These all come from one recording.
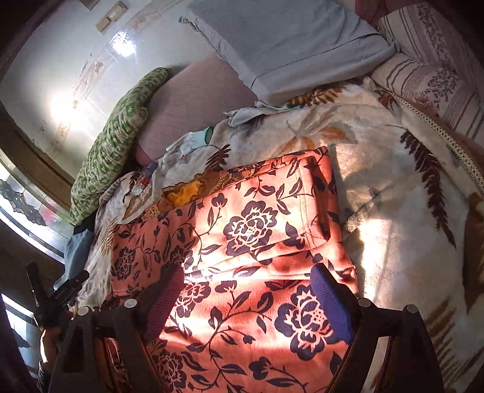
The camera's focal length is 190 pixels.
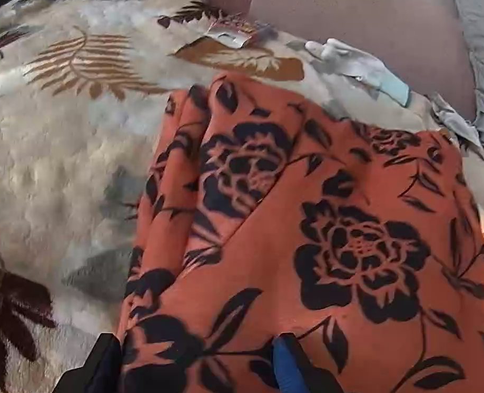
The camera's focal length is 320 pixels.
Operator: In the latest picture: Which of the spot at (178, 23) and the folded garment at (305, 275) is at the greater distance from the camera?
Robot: Given the spot at (178, 23) and the folded garment at (305, 275), the farther one from the lens is the spot at (178, 23).
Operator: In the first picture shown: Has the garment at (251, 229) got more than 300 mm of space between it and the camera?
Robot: No
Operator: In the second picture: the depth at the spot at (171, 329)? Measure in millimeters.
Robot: Measured from the camera, the spot at (171, 329) is 97 mm away.
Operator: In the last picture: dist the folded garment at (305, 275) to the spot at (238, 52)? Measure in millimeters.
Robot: The estimated distance from the spot at (238, 52) to the folded garment at (305, 275) is 331 mm.
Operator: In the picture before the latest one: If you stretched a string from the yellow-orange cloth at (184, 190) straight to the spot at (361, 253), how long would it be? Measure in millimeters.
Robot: From the yellow-orange cloth at (184, 190) to the spot at (361, 253) it is 324 mm.
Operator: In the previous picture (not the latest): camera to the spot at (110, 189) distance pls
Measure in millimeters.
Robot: The spot at (110, 189) appears at a camera distance of 593 mm.
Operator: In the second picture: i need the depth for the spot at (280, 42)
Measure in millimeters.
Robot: The camera's distance to the spot at (280, 42) comes out to 447 mm.
